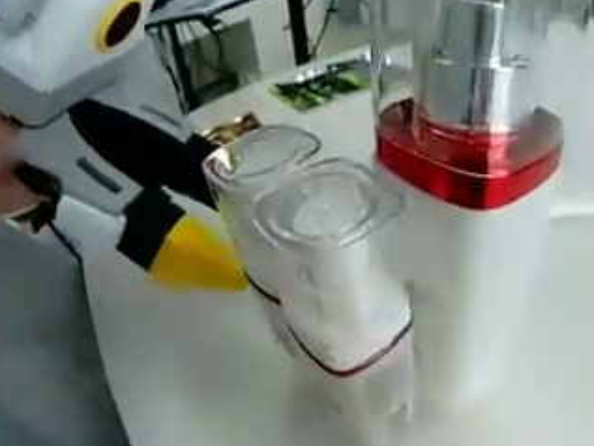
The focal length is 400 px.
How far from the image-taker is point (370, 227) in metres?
0.07

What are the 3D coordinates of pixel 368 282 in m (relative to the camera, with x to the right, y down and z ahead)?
(0.015, 0.012, 0.080)

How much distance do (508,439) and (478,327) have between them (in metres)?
0.08

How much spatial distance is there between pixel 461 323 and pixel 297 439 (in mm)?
104

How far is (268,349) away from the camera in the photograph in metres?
0.20

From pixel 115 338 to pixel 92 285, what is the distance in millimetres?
70

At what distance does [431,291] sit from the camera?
9.4 centimetres

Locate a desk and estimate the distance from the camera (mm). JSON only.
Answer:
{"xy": [235, 2], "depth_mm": 543}

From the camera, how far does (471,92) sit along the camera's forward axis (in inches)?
2.72

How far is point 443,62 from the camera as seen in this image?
0.07m

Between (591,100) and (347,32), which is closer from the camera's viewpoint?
(591,100)

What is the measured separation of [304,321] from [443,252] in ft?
0.12

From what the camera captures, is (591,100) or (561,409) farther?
(591,100)

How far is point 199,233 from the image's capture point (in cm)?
17.2

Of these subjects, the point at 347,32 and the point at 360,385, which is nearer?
the point at 360,385

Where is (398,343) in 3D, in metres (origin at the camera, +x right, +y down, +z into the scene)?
(0.026, 0.031, 0.096)

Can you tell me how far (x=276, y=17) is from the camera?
1.82 metres

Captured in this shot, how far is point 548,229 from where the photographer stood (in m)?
0.22
